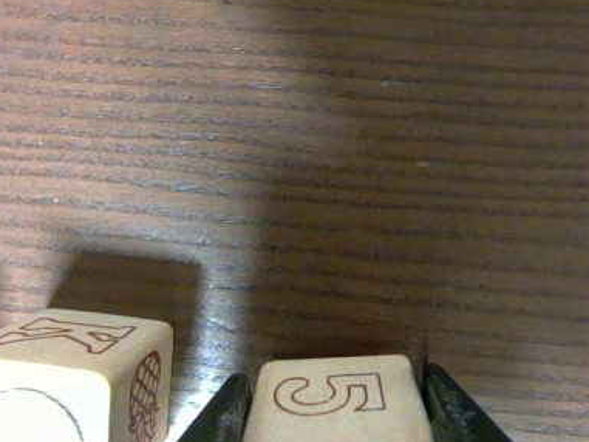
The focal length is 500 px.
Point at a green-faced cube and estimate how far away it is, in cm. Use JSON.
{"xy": [339, 441], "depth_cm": 7.4}
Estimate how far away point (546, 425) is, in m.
0.107
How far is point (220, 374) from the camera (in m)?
0.109
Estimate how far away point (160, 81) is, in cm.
10.4
